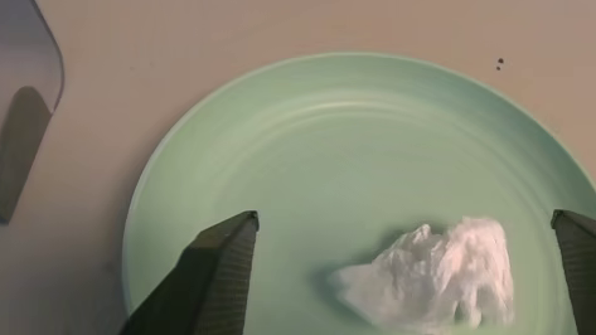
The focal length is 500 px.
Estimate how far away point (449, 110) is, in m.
0.245
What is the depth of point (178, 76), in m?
0.251
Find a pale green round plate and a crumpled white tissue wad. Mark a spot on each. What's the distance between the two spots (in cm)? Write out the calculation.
Pale green round plate: at (222, 200), depth ≈ 20.4 cm
Crumpled white tissue wad: at (434, 275), depth ≈ 19.2 cm
Difference across the image ≈ 9.0 cm
Depth difference = 20.4 − 19.2 = 1.2 cm
Distance = √(difference across the image² + depth difference²) = √(9.0² + 1.2²) = 9.1 cm
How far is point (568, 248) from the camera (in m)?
0.118
